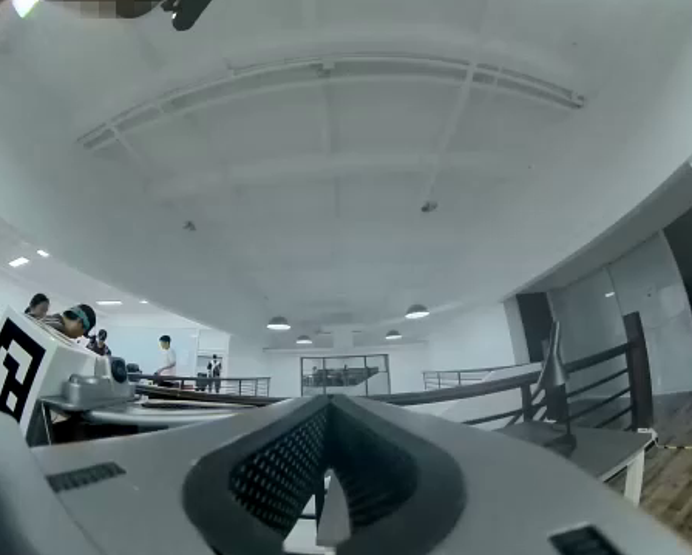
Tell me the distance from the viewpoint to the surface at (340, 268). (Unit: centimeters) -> About 566 centimetres.
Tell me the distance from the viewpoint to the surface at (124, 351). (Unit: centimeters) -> About 569 centimetres.
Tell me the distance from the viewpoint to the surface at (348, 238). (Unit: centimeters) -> About 465 centimetres.
